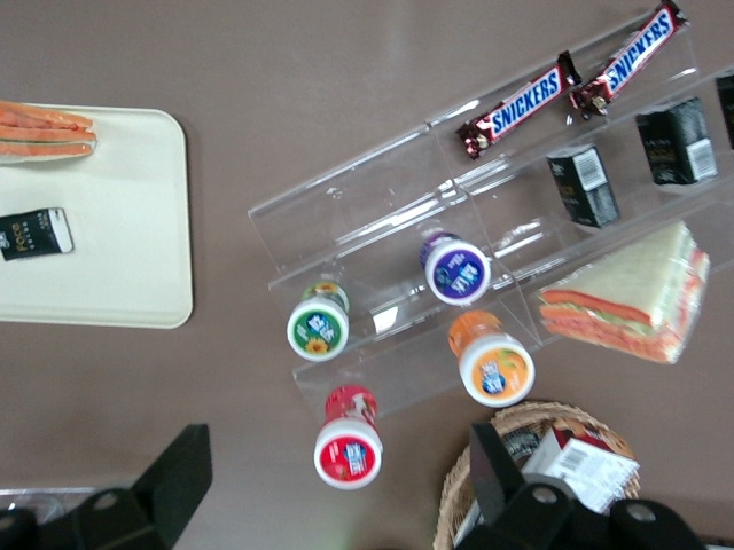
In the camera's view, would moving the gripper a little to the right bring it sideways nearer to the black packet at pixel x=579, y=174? yes
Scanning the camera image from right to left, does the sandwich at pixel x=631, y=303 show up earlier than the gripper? yes
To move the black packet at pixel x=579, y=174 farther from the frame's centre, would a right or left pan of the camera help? left
